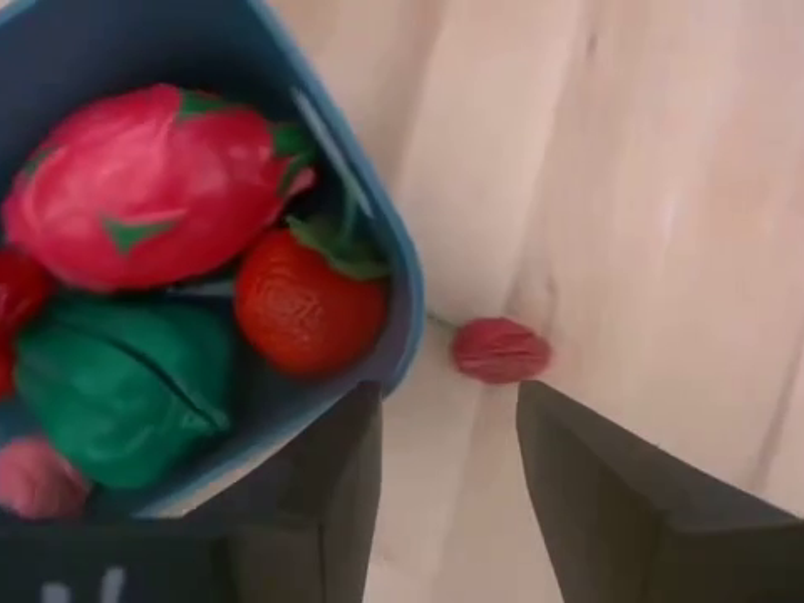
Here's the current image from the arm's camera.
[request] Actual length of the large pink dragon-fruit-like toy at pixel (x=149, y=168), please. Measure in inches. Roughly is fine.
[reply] About 3 inches.
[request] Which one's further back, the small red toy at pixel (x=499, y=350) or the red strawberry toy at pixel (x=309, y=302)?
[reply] My answer is the small red toy.
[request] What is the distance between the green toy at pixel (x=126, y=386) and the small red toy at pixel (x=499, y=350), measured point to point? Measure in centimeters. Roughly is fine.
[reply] Straight line: 10 centimeters.
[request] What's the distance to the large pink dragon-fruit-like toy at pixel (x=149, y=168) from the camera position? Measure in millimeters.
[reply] 123 millimeters or so.
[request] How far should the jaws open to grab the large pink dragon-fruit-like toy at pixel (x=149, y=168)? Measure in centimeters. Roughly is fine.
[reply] Best guess: 5 centimeters.
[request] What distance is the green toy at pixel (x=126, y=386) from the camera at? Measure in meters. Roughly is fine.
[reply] That's 0.14 meters.
